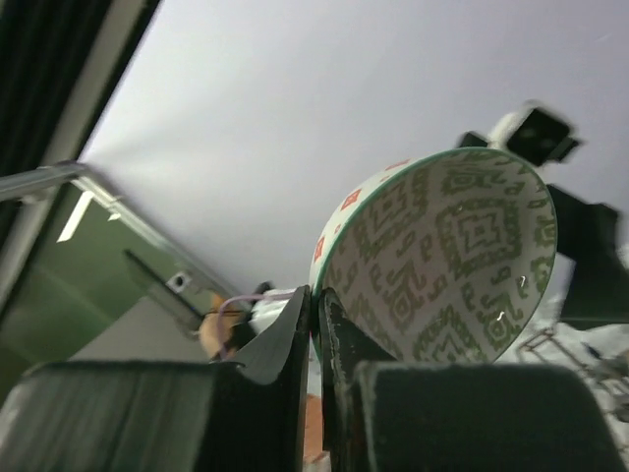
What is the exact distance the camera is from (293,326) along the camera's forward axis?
0.317ft

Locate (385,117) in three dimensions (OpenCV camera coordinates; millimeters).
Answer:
(127, -230, 718)

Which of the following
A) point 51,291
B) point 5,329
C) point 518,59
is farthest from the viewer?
point 5,329

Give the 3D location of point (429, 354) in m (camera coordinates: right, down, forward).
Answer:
(0.058, 0.059, 0.197)

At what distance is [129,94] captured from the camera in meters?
0.828

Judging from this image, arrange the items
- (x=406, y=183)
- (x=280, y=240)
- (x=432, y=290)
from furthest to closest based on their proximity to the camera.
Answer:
(x=280, y=240) > (x=432, y=290) > (x=406, y=183)

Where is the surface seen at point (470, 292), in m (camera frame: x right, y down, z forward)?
(0.082, 0.028, 0.207)

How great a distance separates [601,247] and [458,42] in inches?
20.11

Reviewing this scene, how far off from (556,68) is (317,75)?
0.408 metres

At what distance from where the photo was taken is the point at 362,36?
2.221 feet

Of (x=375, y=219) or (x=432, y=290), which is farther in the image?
(x=432, y=290)

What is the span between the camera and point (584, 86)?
632mm

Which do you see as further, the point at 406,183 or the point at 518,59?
the point at 518,59

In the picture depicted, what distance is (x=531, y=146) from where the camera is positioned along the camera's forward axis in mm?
319

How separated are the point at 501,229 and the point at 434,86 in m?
0.567

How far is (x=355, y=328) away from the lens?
0.096 metres

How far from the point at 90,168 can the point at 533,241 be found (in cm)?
101.9

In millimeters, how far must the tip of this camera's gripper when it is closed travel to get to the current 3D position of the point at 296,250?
723

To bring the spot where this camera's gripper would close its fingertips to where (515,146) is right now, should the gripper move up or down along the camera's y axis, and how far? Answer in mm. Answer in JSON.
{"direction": "up", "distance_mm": 98}

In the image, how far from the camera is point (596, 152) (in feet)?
2.176

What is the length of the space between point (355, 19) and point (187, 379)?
755mm

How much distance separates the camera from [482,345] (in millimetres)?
197

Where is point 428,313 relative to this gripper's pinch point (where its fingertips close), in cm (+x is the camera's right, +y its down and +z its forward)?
(6.1, 2.1, 5.8)

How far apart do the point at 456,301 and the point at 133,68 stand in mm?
852

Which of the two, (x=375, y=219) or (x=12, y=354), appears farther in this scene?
(x=12, y=354)

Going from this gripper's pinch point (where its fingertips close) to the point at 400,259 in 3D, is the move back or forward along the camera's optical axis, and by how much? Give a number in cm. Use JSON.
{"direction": "forward", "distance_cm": 5.1}

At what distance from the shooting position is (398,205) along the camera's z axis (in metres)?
0.184
